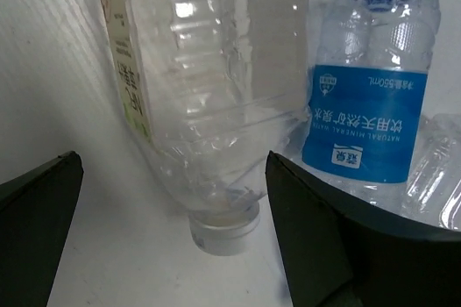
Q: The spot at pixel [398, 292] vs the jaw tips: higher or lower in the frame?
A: lower
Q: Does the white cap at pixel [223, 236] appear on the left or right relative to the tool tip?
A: right
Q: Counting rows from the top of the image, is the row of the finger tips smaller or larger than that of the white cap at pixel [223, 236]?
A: smaller
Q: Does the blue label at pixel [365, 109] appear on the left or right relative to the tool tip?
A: right
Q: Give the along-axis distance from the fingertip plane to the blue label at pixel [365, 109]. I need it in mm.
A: 45
